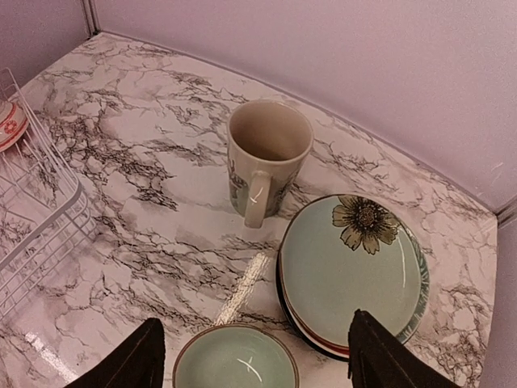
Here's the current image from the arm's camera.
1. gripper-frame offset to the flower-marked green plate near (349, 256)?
Right by 12.3 centimeters; down by 13.0 centimeters; forward by 20.0 centimeters.
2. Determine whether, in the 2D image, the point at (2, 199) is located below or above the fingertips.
Above.
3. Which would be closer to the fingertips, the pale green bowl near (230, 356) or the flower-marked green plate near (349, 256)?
The pale green bowl.
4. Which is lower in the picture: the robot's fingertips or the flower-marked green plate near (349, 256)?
The robot's fingertips.
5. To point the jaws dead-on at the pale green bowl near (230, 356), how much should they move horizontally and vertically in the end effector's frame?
Left by 2.3 centimeters; down by 17.6 centimeters.
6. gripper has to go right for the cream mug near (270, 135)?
Yes.
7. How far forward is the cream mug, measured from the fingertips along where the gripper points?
26.2 centimeters.
